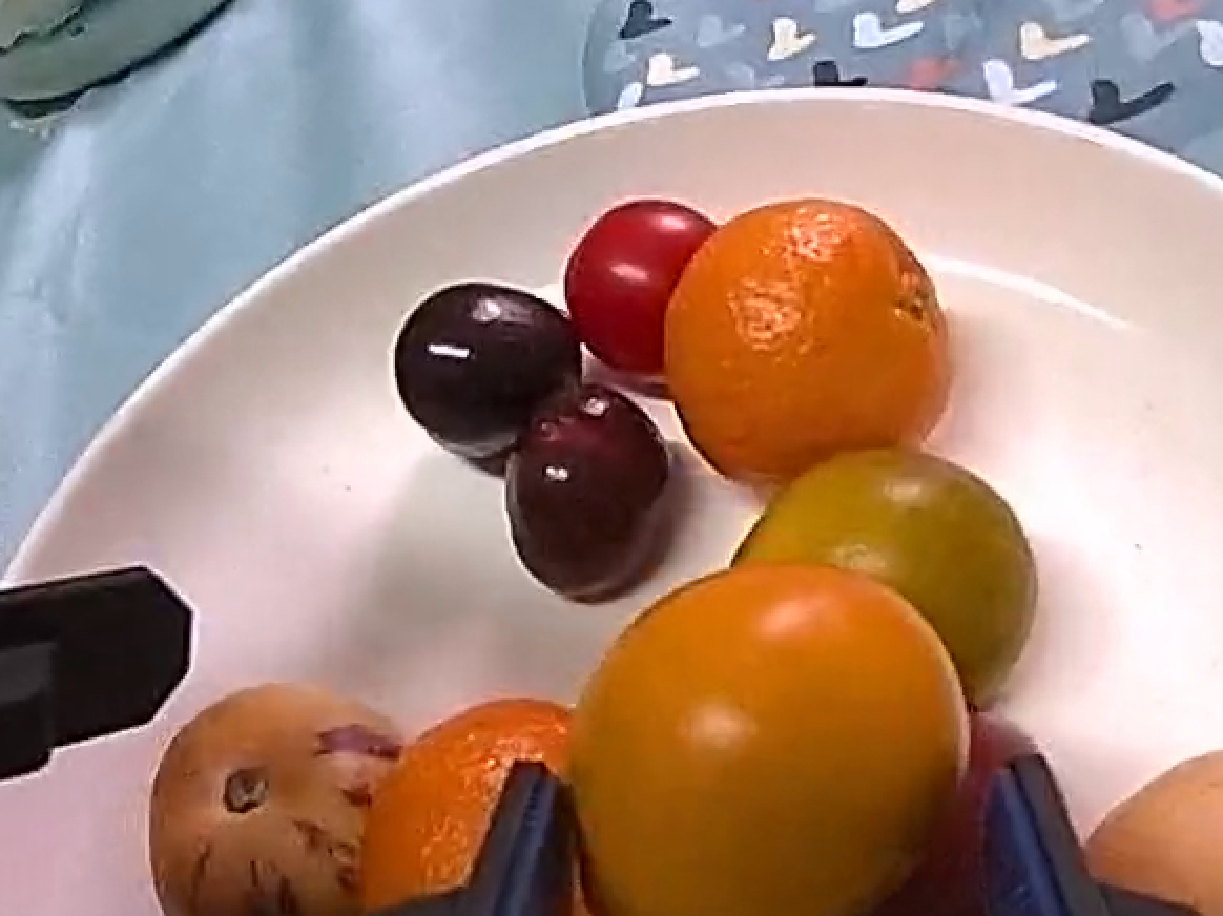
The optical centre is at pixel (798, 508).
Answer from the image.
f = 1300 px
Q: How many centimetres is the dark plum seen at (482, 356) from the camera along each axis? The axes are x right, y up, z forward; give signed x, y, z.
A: (-5.0, 1.9, 20.7)
